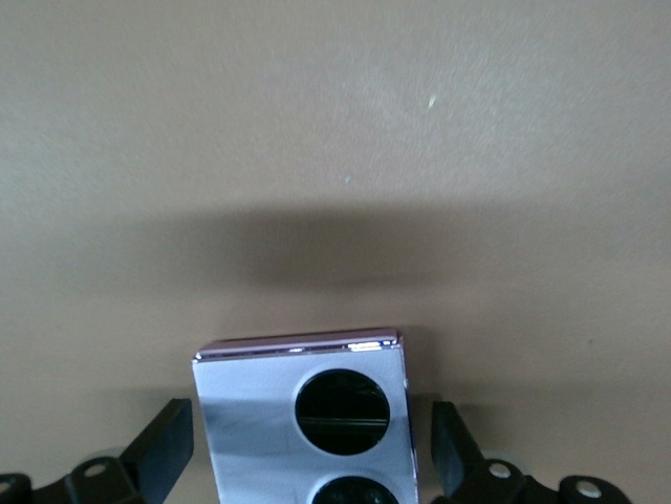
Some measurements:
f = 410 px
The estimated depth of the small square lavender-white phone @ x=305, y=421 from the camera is 5.3 in.
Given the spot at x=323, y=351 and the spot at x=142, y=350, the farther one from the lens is the spot at x=142, y=350.
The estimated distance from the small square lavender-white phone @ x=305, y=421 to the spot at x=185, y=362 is 2.1 in.
